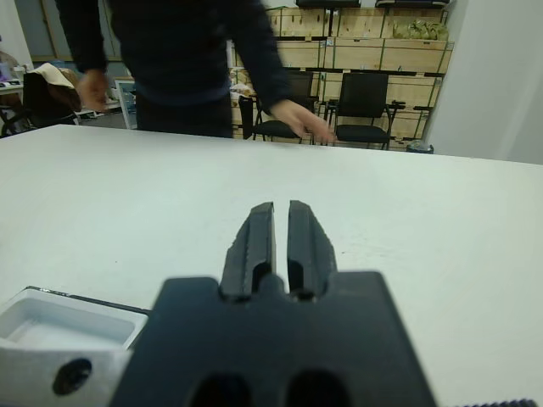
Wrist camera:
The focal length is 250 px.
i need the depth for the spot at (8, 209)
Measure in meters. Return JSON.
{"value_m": 0.312}

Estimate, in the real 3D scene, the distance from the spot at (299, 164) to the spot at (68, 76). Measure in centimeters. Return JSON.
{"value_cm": 258.0}

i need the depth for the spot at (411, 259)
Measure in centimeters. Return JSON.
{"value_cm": 25.4}

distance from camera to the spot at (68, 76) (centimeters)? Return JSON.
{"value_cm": 202.6}

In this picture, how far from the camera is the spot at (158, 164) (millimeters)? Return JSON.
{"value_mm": 467}

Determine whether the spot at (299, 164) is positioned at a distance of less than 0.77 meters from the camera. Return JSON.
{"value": true}

